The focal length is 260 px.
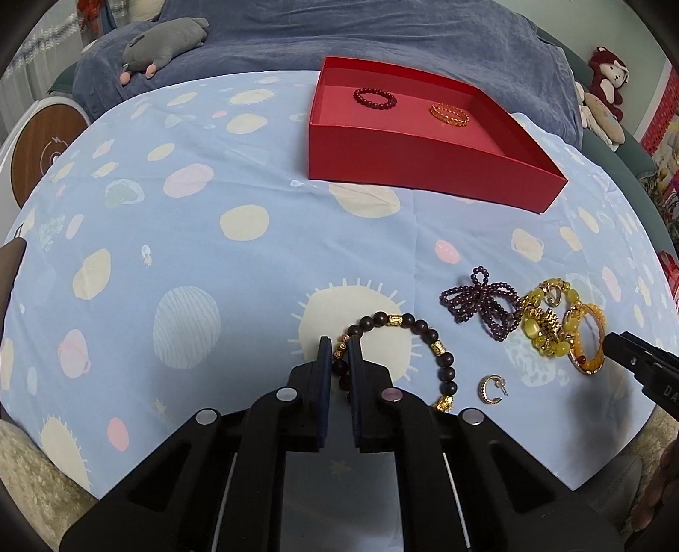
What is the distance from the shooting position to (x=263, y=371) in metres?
0.121

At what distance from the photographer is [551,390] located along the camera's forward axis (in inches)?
4.74

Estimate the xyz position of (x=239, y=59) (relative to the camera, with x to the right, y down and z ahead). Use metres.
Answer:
(-0.328, -0.707, 0.596)

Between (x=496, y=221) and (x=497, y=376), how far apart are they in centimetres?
13.0

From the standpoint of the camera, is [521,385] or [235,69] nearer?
[521,385]

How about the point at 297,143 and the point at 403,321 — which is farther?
the point at 297,143

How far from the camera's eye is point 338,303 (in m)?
0.143

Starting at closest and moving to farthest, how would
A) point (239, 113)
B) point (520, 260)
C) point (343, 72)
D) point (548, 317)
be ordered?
point (548, 317), point (520, 260), point (239, 113), point (343, 72)

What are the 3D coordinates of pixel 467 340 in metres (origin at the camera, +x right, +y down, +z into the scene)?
(0.074, 0.037, 0.137)

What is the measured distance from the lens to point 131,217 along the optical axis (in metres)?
0.162

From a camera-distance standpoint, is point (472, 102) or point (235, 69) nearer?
point (472, 102)

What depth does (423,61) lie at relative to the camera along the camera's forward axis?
660 mm

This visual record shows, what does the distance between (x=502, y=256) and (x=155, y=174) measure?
30.8 centimetres

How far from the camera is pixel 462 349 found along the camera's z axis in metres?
0.134

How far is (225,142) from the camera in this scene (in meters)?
0.217

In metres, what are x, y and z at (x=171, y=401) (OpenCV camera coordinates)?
(-0.087, 0.065, 0.105)

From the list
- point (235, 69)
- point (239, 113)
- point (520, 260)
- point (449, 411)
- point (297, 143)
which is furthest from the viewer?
point (235, 69)

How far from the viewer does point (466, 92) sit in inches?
11.79

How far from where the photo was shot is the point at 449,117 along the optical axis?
0.912 ft

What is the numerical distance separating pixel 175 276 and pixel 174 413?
0.082 m

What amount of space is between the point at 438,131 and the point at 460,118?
0.084 metres

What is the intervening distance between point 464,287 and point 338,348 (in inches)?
3.43

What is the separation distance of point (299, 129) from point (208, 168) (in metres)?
0.099
